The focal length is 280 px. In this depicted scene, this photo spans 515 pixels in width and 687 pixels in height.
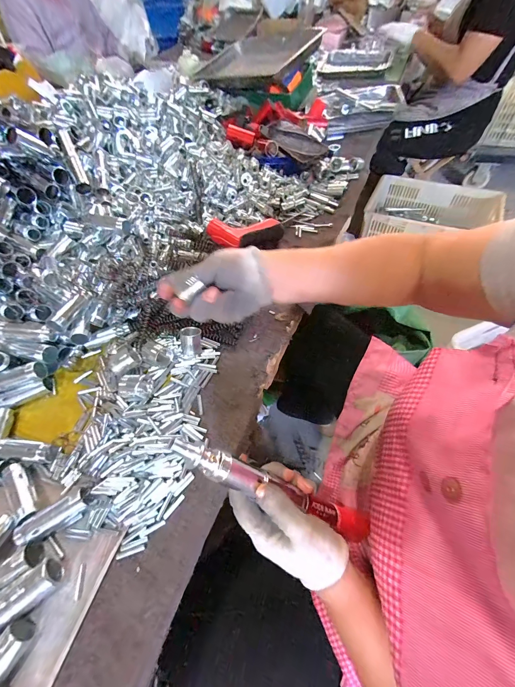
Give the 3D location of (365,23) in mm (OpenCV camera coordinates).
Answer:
(573, -1702, 1486)

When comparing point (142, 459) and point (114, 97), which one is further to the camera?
point (114, 97)

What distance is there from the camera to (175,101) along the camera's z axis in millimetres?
726

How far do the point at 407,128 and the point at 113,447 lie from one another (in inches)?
61.65

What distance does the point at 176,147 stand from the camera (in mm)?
630

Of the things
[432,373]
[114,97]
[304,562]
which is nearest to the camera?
[304,562]

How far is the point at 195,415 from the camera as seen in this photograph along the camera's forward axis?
360 millimetres

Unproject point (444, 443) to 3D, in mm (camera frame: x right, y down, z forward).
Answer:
(145, 78, 217)

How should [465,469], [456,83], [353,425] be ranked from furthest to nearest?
[456,83] → [353,425] → [465,469]

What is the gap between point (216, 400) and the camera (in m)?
0.368

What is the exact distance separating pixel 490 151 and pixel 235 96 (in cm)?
144.5

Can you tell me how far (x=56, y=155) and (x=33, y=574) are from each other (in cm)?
64.4

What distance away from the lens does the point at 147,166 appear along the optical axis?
0.620 metres

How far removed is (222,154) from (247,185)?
0.091 meters

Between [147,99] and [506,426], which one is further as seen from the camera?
[147,99]

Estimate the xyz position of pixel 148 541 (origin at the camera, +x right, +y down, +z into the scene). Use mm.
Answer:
(-112, 203, 286)

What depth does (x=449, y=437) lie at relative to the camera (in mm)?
216

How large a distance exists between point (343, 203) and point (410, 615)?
0.632m

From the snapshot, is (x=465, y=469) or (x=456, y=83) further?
(x=456, y=83)

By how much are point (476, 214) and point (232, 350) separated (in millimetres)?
1419

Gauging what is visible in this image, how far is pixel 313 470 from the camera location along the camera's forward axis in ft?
2.773

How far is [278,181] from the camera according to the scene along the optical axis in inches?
24.56

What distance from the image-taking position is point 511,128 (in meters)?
1.352
